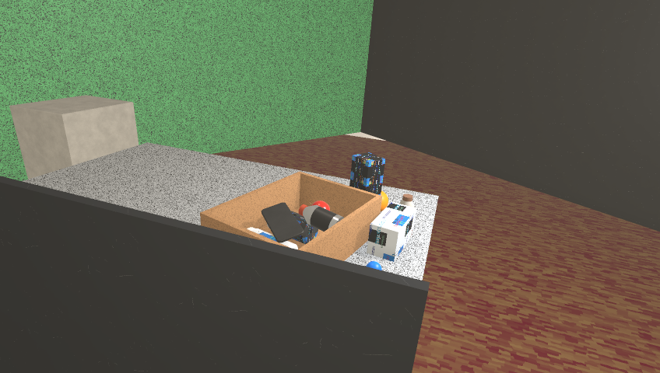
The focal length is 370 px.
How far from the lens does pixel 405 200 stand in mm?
1130

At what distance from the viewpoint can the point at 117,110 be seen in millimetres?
2235

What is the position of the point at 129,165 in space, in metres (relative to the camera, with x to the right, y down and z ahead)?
(-0.804, -0.083, 1.505)

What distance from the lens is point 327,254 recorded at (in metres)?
0.88

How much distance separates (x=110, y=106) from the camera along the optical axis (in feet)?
7.15

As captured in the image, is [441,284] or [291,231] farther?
[441,284]

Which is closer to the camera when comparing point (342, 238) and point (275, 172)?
point (342, 238)

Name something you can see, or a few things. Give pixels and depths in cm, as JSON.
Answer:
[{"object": "box", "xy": [391, 231], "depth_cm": 96.0}, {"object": "bottle", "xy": [319, 217], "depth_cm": 95.4}, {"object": "phone", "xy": [282, 222], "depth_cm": 95.6}]

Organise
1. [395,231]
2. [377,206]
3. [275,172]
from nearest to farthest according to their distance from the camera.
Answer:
[395,231], [377,206], [275,172]

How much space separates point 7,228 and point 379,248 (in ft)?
2.65

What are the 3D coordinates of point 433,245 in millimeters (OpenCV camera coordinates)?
(781, 447, 2818)

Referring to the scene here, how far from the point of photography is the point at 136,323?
0.70m

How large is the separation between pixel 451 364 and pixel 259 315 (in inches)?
60.54

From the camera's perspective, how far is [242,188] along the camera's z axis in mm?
1370

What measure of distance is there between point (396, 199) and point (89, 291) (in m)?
0.97

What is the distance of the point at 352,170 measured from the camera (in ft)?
3.76

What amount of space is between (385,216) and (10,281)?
0.87m

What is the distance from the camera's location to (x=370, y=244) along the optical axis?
1.00 metres
